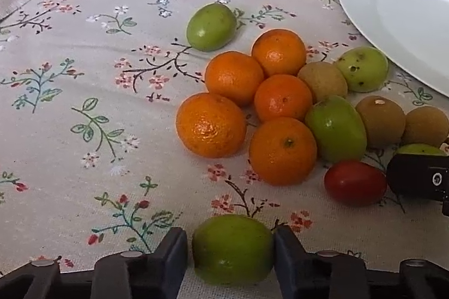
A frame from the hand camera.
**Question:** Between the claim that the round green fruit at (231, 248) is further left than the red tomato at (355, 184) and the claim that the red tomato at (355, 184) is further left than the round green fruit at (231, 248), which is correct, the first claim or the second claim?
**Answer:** the first claim

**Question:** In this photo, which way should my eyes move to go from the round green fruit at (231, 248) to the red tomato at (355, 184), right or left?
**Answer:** right

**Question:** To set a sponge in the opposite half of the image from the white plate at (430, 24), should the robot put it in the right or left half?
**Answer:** left

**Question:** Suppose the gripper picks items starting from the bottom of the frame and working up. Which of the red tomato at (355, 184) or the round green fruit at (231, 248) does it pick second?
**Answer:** the red tomato

